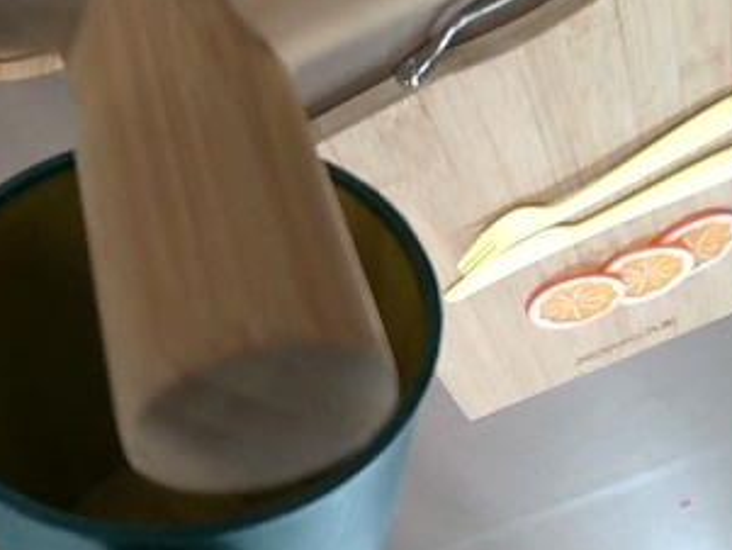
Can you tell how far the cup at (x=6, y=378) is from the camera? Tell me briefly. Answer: Approximately 0.164 m.
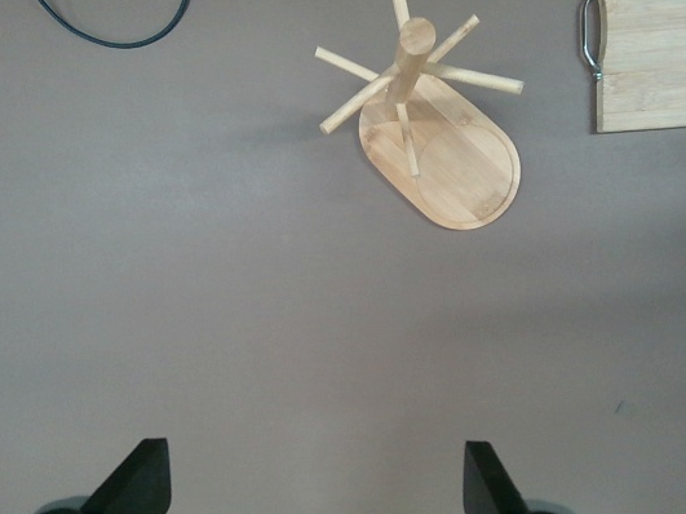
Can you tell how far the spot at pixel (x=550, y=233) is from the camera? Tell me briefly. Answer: Approximately 0.634 m.
